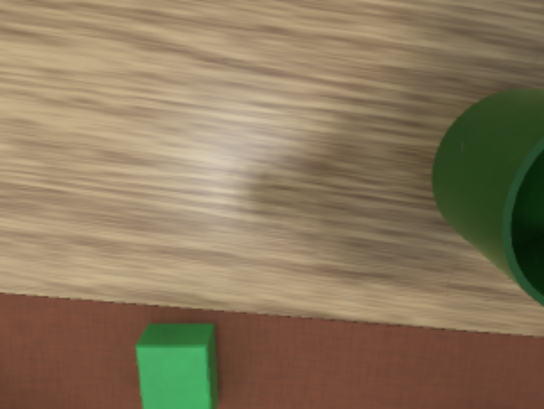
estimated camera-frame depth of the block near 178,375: 25.1 cm
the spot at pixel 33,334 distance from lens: 27.7 cm
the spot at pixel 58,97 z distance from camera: 24.8 cm
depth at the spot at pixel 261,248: 26.2 cm
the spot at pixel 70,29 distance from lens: 24.1 cm
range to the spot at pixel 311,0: 23.4 cm
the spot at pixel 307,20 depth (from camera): 23.6 cm
